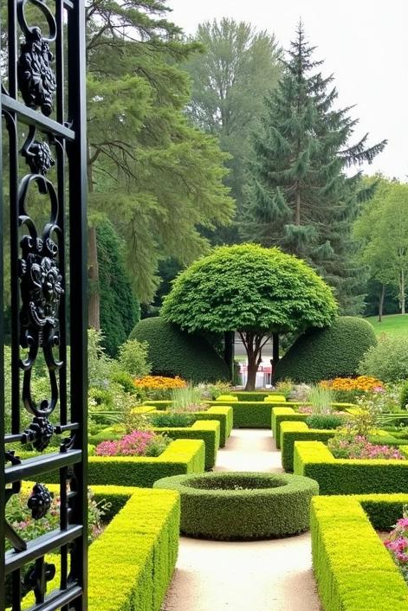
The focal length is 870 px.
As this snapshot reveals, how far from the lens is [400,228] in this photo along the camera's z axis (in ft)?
144

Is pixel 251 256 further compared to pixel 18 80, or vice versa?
pixel 251 256

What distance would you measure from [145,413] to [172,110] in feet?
40.3

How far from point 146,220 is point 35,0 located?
21.5 metres

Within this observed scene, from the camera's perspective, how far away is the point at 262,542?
331 inches

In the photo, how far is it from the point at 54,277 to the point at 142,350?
19.1 meters

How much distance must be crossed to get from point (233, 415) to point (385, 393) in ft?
12.1

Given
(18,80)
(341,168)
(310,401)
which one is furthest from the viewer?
(341,168)

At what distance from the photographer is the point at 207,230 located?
38475 mm

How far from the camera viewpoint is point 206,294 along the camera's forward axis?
76.6ft

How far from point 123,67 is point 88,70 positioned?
1.07m

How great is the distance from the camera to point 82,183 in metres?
3.34

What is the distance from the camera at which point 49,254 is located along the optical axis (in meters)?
3.06

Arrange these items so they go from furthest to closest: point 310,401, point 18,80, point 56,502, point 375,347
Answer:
point 375,347, point 310,401, point 56,502, point 18,80

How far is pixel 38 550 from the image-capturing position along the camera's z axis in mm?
2802

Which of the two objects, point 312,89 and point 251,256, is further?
point 312,89

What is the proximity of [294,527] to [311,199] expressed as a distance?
27894 mm

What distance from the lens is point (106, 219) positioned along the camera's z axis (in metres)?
25.0

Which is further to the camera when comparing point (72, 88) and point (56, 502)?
point (56, 502)

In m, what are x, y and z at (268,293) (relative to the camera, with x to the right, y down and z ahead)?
(1.74, -0.30, 23.22)

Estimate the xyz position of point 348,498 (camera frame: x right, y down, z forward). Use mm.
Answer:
(1247, 1660, 7316)

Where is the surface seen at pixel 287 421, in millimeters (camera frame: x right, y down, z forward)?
(1343, 1868, 13855)

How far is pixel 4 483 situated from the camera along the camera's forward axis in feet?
8.54
